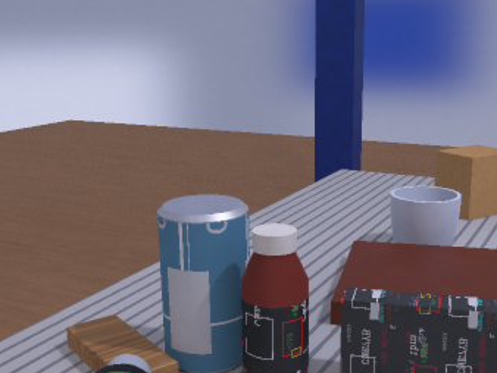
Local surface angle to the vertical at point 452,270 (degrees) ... 90
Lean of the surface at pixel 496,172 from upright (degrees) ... 0
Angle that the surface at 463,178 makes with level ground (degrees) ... 90
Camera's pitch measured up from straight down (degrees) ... 77
